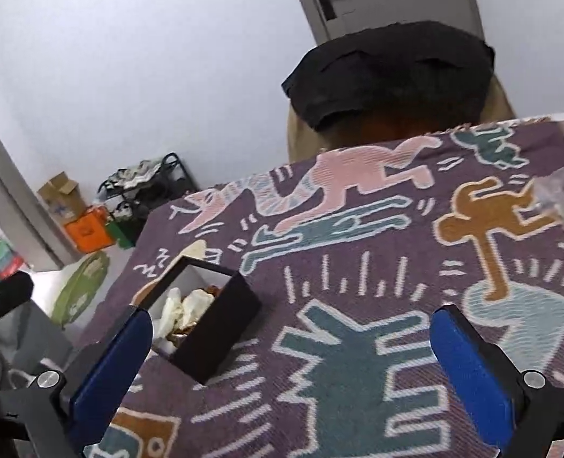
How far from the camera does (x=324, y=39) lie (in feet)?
4.746

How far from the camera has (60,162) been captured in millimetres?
2115

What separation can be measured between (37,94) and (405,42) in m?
2.390

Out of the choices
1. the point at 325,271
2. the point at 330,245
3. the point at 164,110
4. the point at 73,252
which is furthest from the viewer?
the point at 73,252

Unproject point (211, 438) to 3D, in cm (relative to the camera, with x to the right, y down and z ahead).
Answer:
(-6.6, 19.3, 25.5)

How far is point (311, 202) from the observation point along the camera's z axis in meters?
0.490

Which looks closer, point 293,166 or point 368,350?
point 368,350

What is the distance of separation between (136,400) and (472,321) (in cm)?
35.7

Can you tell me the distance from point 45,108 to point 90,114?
0.448 metres

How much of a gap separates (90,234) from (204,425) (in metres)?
2.587

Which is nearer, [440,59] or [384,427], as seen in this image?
[384,427]

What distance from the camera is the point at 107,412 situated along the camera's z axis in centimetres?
7.4

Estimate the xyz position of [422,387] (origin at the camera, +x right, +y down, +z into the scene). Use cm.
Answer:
(11.2, 12.9, 22.7)

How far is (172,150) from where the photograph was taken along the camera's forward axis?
1.969 meters

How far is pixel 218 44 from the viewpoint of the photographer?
1524 mm

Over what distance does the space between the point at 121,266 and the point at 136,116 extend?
1.022 meters

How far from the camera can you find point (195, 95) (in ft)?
5.647

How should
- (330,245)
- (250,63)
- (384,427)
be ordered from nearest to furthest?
(384,427) → (330,245) → (250,63)

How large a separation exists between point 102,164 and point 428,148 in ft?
7.412

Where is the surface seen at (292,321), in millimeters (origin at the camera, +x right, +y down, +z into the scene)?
(11, 96, 335)

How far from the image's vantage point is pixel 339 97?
0.636m

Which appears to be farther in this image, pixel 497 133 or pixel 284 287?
pixel 497 133

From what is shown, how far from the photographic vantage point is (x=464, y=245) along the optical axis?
1.038 feet
